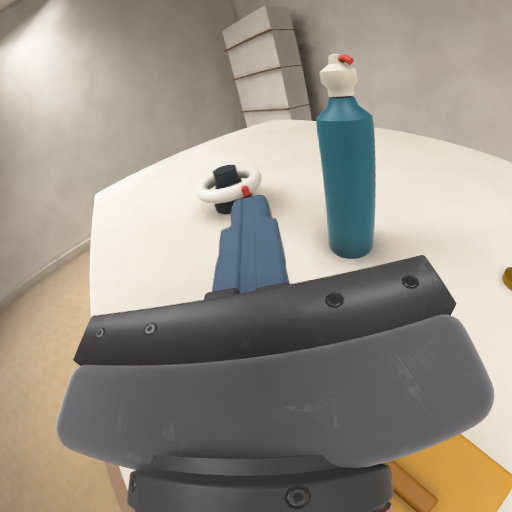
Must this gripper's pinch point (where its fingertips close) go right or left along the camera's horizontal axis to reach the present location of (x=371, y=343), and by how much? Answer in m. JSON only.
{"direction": "right", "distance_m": 0.026}

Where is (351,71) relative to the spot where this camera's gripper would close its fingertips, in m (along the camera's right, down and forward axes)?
(0.089, -0.141, 0.029)

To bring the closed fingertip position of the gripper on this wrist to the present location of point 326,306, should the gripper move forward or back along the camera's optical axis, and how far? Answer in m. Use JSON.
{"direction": "back", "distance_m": 0.092}

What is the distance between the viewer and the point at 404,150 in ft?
1.84

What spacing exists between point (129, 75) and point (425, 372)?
2.93 m

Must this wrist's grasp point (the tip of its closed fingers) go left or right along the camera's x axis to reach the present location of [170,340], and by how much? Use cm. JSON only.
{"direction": "left", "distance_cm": 2.0}

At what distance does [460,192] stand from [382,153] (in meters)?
0.26

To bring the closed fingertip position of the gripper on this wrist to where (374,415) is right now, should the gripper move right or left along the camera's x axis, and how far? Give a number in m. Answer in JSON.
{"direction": "right", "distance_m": 0.023}

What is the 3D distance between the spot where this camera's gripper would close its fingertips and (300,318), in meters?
0.10

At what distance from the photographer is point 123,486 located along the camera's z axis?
2.080ft

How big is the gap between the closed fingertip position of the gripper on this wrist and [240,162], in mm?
611

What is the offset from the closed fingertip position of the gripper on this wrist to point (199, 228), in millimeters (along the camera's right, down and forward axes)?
(-99, -22, 295)

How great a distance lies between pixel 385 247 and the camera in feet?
0.99

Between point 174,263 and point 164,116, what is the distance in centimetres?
259.2

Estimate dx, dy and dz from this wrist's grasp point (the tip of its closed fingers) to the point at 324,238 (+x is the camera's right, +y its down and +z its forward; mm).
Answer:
(96, 2, 193)

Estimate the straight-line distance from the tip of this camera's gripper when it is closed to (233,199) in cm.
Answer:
28.1

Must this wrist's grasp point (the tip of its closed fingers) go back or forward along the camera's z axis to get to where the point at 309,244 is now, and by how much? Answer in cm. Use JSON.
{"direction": "forward", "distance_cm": 19.0}

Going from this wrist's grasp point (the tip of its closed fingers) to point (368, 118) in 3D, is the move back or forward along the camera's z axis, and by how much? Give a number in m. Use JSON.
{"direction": "forward", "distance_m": 0.050}

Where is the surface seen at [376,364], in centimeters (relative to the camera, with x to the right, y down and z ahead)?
(2.4, 2.1, 4.3)

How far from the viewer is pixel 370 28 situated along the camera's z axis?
47.10 inches
